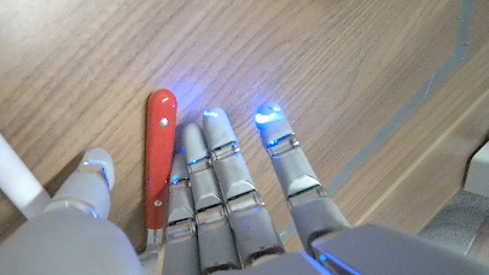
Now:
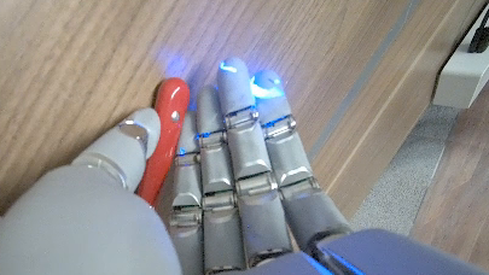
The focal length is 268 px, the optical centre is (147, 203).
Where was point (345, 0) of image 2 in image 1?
[358, 63]
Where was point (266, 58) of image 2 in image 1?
[274, 94]
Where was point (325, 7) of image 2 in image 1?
[336, 65]
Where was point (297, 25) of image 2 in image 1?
[307, 73]
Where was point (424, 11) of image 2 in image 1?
[447, 94]
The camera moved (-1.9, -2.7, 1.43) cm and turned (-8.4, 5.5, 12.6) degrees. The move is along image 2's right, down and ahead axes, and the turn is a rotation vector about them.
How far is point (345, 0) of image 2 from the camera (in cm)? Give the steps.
In image 1: (358, 63)
Lens distortion: small, but non-square pixels can throw off triangulation
Depth: about 15.7 cm
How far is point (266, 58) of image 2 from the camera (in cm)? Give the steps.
In image 1: (274, 94)
Lens distortion: small, but non-square pixels can throw off triangulation
Depth: about 14.0 cm
